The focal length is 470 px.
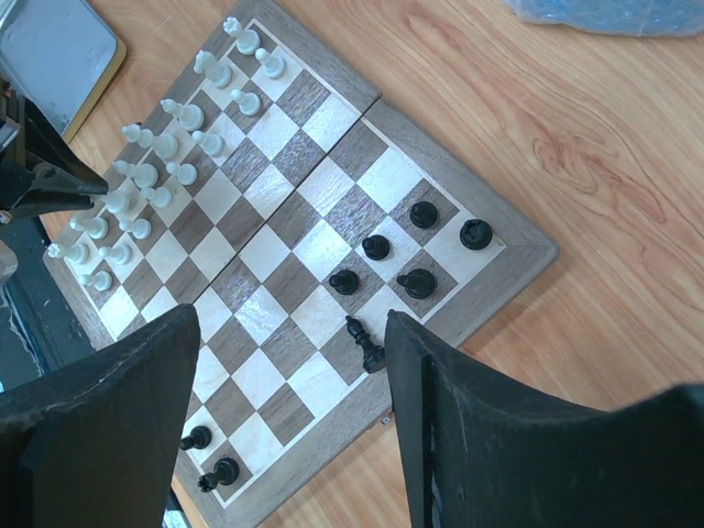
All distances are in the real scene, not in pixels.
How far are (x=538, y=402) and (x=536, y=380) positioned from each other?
230 mm

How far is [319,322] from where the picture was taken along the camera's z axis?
303 mm

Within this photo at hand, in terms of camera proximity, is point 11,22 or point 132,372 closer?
point 132,372

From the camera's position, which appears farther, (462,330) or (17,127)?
(462,330)

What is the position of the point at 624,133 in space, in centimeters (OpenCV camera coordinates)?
(15.4, -7.4, 28.2)

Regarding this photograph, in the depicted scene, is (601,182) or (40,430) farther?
(601,182)

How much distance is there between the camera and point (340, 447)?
29.4cm

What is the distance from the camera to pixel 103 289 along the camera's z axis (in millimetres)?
357

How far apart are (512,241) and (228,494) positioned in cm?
24.6

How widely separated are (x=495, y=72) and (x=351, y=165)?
108mm

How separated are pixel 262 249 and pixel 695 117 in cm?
26.2

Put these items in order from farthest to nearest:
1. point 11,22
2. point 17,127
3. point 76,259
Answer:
point 11,22, point 76,259, point 17,127

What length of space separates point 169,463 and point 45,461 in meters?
0.057

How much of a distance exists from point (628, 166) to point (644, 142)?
0.015m

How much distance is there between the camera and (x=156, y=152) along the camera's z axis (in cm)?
34.6

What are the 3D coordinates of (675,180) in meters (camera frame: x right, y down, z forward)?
(0.176, -0.045, 0.273)

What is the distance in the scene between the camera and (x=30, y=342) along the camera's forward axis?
1.359 feet

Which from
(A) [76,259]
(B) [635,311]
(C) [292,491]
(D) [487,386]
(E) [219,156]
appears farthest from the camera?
(A) [76,259]

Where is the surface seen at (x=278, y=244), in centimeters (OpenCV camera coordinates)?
(-5.0, -1.3, 31.6)

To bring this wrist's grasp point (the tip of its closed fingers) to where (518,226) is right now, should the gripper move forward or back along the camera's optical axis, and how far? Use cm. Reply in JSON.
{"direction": "forward", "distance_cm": 12.3}

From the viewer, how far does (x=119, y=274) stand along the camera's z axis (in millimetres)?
358

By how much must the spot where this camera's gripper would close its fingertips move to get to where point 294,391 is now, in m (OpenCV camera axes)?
(-0.018, 0.065, 0.157)

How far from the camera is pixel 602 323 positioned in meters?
0.278

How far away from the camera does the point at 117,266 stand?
360mm

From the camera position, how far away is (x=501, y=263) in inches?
10.76

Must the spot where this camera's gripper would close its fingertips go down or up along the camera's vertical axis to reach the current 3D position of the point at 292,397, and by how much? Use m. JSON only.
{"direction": "down", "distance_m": 0.070}

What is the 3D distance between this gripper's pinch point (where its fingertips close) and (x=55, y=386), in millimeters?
75
